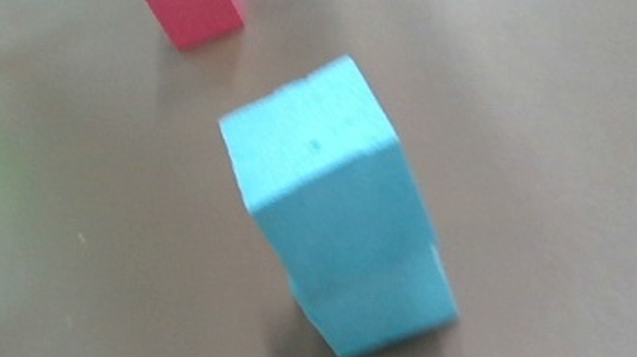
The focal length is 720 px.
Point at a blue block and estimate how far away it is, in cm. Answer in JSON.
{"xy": [389, 305], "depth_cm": 32.9}
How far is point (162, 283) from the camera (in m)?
0.417
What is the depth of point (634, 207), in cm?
35.3
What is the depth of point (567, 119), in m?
0.401
